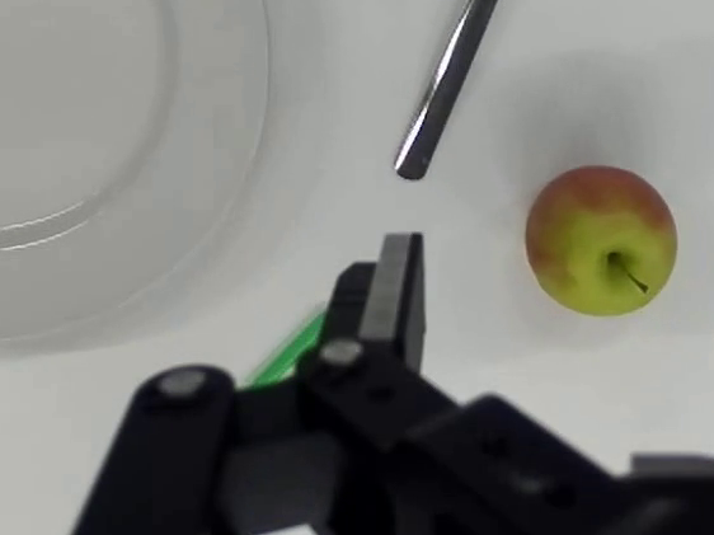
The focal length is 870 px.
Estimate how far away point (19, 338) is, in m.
0.380
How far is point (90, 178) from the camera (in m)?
0.379
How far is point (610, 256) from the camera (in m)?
0.379
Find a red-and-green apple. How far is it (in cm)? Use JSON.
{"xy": [601, 242], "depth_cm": 36.9}
